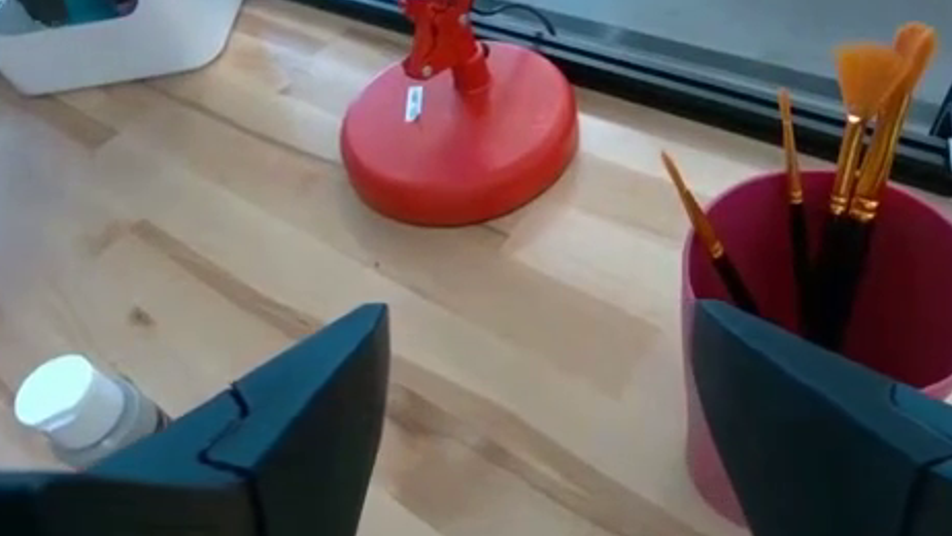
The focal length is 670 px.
Query: To approach the pink cup at (920,332) from its side facing toward the gripper, should you come in from the right or left, in the camera's view?
Result: left
Query: If I slice the image with a vertical cut through the gripper, which piece, left or right, would not contain the pink cup at (920,332)?
Result: left
